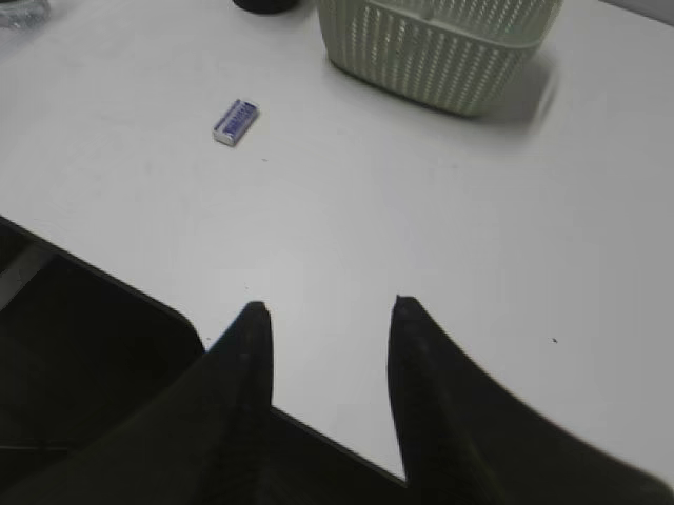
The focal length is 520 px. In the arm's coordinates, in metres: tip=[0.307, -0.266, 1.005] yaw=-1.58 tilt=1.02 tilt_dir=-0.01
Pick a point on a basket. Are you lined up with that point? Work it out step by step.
Basket: pixel (432, 47)
Going straight down, the gripper lands at: (325, 489)
Error right in the picture ≈ 0.087 m
Error up in the picture ≈ 0.311 m
Picture right, in the arm's axes = (cos(yaw), sin(yaw)) = (cos(-1.58), sin(-1.58)) = (-0.009, -1.000)
Picture up, in the arm's axes = (-sin(yaw), cos(yaw)) = (1.000, -0.009)
Move = error right × picture right + error up × picture up = 0.087 × (-0.009, -1.000) + 0.311 × (1.000, -0.009) = (0.310, -0.090) m
New position = tip + move = (0.307, -0.266) + (0.310, -0.090) = (0.617, -0.356) m
Distance to move = √(0.310² + (-0.090)²) = 0.323 m
Lined up (within 0.02 m)? 0.323 ≥ 0.02, so no
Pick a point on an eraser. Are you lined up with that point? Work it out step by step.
Eraser: pixel (236, 120)
Going straight down, the gripper lands at: (325, 489)
Error right in the picture ≈ -0.077 m
Error up in the picture ≈ 0.288 m
Picture right, in the arm's axes = (cos(yaw), sin(yaw)) = (cos(-1.58), sin(-1.58)) = (-0.009, -1.000)
Picture up, in the arm's axes = (-sin(yaw), cos(yaw)) = (1.000, -0.009)
Move = error right × picture right + error up × picture up = -0.077 × (-0.009, -1.000) + 0.288 × (1.000, -0.009) = (0.289, 0.074) m
New position = tip + move = (0.307, -0.266) + (0.289, 0.074) = (0.596, -0.192) m
Distance to move = √(0.289² + 0.074²) = 0.298 m
Lined up (within 0.02 m)? 0.298 ≥ 0.02, so no
